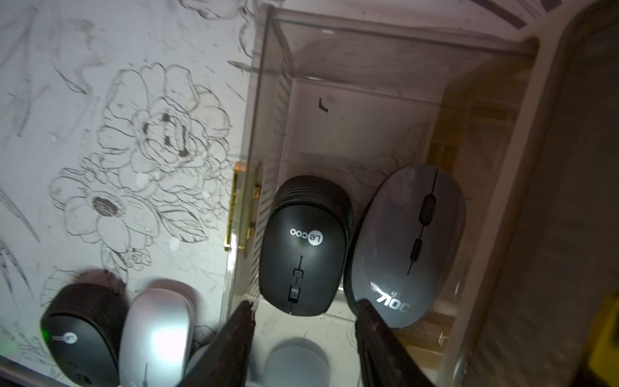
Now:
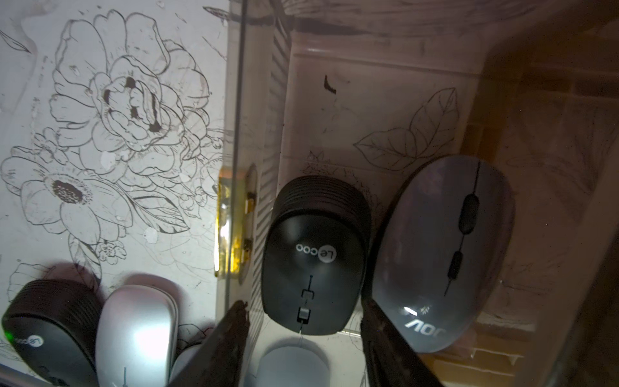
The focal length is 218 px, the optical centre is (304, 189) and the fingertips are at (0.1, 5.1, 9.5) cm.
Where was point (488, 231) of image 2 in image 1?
[445, 229]
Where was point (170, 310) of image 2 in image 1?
[188, 311]
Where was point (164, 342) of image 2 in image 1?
[181, 342]
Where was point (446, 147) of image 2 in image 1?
[415, 159]
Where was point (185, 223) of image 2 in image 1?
[204, 234]
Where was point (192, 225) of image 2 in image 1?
[210, 235]
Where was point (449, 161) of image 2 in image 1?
[414, 168]
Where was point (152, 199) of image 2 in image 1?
[177, 212]
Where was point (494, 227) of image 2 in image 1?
[449, 226]
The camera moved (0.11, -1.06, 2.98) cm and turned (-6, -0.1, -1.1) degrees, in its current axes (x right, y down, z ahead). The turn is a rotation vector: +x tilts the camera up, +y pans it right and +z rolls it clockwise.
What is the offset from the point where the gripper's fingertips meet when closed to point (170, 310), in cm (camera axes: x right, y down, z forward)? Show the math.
In image 1: (188, 311)
Lens distortion: small
With the camera's turn undone = (188, 311) rotated by (6, 0.1, 1.1) degrees = (192, 280)
Disparity in y = 280 - 310 = -30 px
Pixels from centre = 280 - 189 = 91 px
Depth = (focal length * move down - pixels from centre * move ahead) / disparity = (218 * (-1.06) - 91 * 2.98) / (-30) = (-231.08 - 271.18) / (-30) = -502.26 / (-30) = 16.7 cm
Right of the camera: about -10.3 cm
Down from the camera: about 8.6 cm
From the fingertips = (right, down, depth) - fingertips = (-10.3, 8.6, 16.7) - (0.1, 5.1, 9.5) = (-10.4, 3.5, 7.2) cm
Between the fingers? no
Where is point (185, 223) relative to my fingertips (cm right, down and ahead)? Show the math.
In image 1: (204, 234)
Lens distortion: small
With the camera's turn undone = (204, 234) rotated by (6, 0.1, 1.1) degrees = (205, 209)
Disparity in x = 205 - 185 = 20 px
Pixels from centre = 205 - 304 = -99 px
Depth = (focal length * move right - pixels from centre * move ahead) / disparity = (218 * 0.11 - (-99) * 2.98) / 20 = (23.98 - (-295.02)) / 20 = 319 / 20 = 15.9 cm
Right of the camera: about -8.6 cm
Down from the camera: about 2.3 cm
From the fingertips = (right, down, depth) - fingertips = (-8.6, 2.3, 15.9) - (0.1, 5.1, 9.5) = (-8.7, -2.8, 6.4) cm
Between the fingers? no
